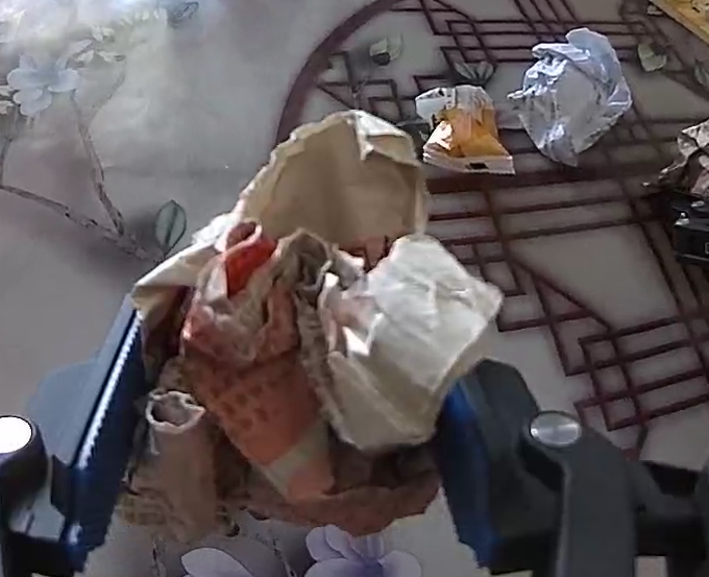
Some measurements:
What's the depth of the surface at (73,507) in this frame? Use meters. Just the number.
0.073

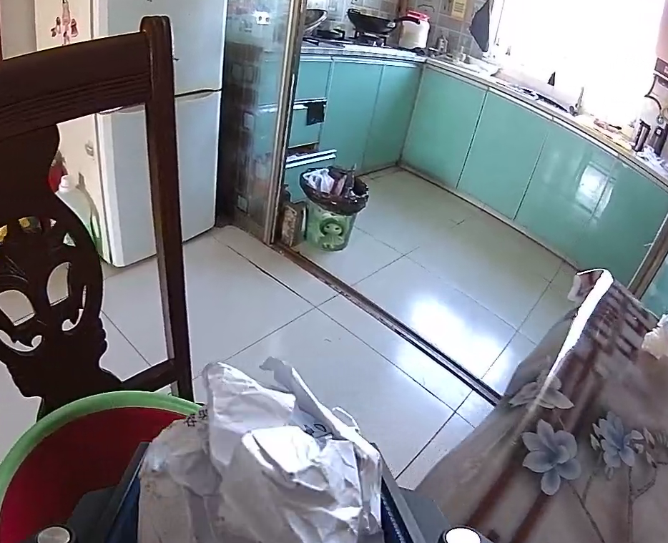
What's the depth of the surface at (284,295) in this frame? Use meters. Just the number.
1.552

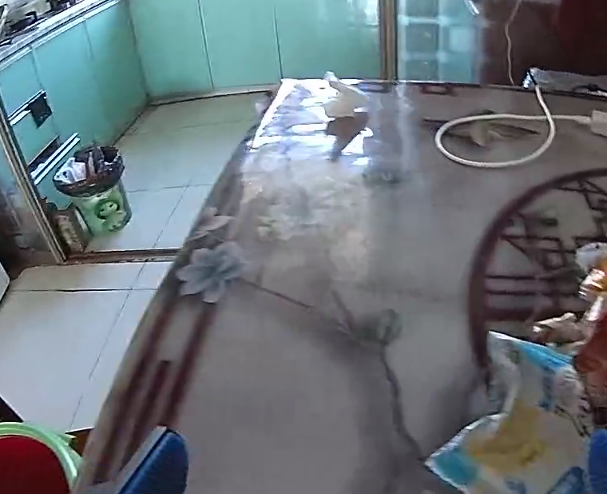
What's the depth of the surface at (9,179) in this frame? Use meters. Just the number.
1.536

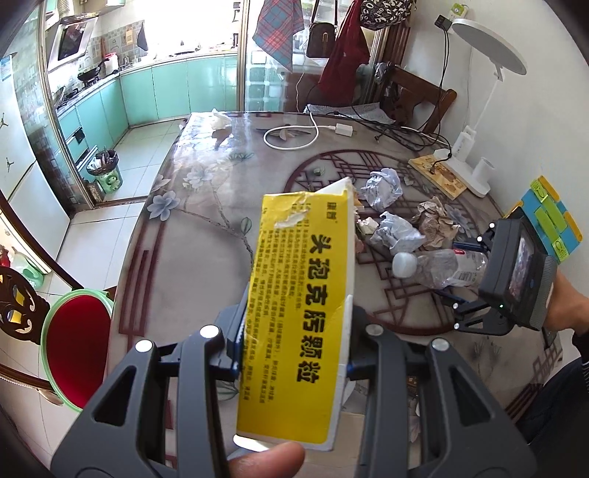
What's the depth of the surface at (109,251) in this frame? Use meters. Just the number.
1.039

